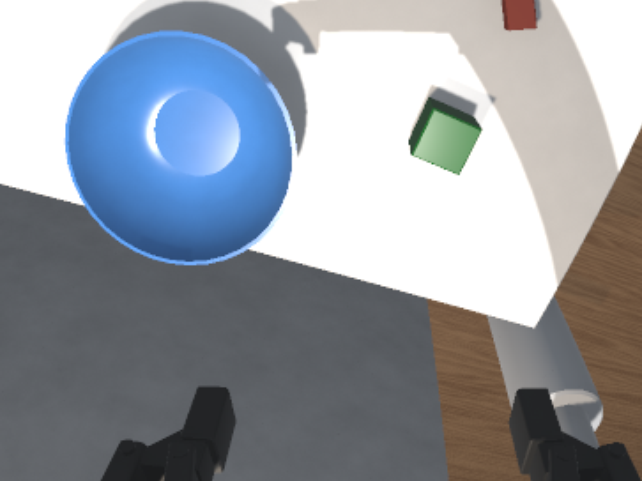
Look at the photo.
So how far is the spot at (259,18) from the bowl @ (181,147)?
11.0 cm.
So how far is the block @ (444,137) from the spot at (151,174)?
21.5 cm.
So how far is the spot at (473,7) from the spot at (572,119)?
10.6 cm.
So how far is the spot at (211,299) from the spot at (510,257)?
43.3 cm.
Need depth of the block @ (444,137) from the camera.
33.0 cm.
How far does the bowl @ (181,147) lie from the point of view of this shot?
38.2 cm.
